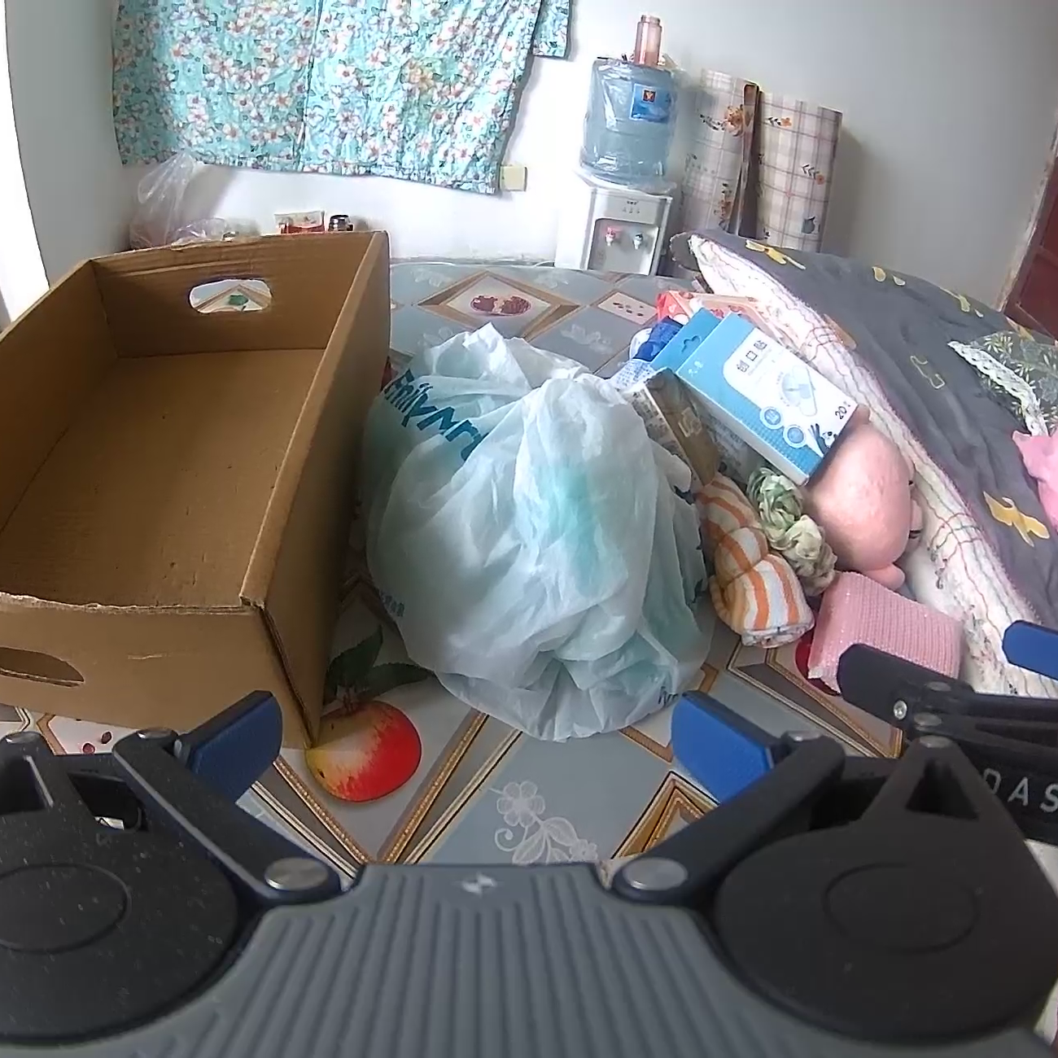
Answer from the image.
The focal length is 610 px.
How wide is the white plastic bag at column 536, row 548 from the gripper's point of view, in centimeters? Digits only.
18
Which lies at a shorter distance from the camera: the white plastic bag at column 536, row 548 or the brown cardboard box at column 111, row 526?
white plastic bag
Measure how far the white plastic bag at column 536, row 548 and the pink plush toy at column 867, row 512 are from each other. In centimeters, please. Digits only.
24
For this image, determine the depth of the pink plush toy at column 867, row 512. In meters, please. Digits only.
0.34
